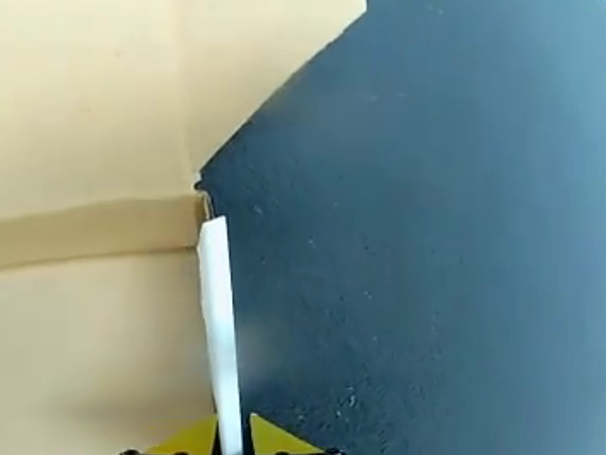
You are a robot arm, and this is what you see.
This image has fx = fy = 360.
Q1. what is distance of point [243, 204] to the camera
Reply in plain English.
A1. The camera is 11.9 cm from point [243, 204].

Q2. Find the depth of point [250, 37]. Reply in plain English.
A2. 13.1 cm.

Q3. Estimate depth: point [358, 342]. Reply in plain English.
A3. Roughly 11.9 cm from the viewpoint.

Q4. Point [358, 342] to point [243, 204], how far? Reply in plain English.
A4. It's about 6.0 cm.

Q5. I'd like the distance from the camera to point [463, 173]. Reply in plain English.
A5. It's 14.1 cm away.

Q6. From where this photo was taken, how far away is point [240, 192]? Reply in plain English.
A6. 11.9 cm from the camera.

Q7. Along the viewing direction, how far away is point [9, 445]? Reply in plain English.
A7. 8.4 cm, roughly.

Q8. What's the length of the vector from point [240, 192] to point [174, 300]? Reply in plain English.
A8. Estimated: 4.2 cm.

